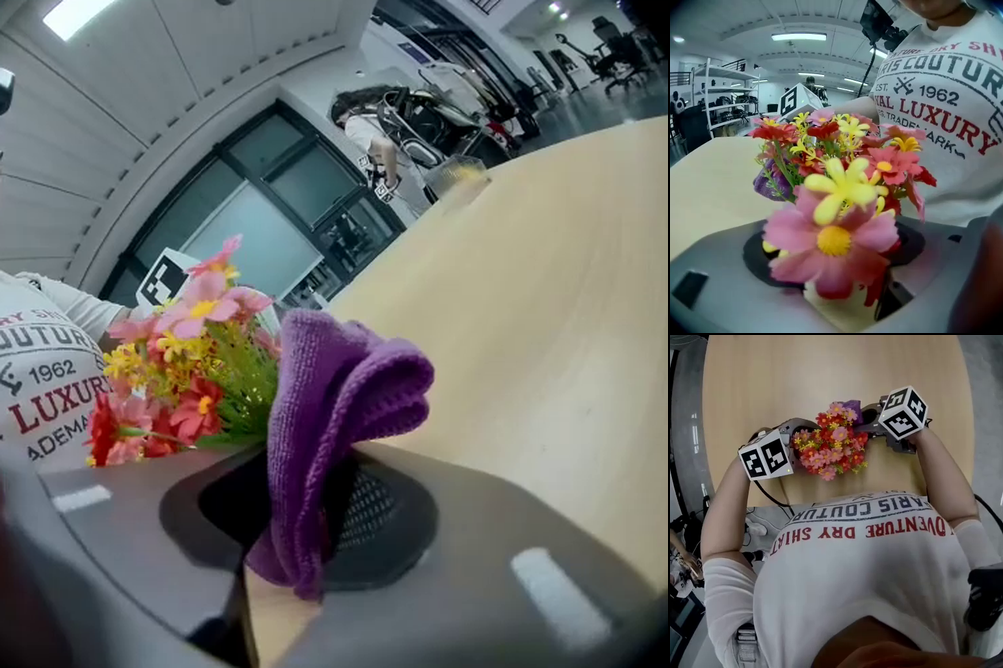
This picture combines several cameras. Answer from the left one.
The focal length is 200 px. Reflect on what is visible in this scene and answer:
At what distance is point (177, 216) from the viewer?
6.294 ft

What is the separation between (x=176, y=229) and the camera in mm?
1955

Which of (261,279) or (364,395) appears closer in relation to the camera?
(364,395)

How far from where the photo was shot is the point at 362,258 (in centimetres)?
247.0

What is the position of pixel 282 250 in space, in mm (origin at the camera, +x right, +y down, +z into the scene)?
(-598, -992, 2264)

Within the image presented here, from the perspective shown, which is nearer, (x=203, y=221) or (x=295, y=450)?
(x=295, y=450)

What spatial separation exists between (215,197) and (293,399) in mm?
2919

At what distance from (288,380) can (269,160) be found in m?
2.989

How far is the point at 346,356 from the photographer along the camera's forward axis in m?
0.076

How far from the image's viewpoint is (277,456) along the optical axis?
70mm

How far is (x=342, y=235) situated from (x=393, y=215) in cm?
67.5

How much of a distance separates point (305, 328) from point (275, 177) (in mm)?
2750

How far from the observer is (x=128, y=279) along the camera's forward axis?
1867 mm

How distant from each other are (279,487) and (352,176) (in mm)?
2922

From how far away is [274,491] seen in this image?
2.74 inches

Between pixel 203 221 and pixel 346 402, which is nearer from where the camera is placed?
pixel 346 402

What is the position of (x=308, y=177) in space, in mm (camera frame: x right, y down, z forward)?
(-261, -1876, 2093)

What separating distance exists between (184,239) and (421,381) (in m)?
2.960

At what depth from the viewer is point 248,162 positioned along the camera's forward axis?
1.950m

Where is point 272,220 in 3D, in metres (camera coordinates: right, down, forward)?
(-0.691, -1.340, 2.152)

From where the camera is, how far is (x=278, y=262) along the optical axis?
2293 millimetres
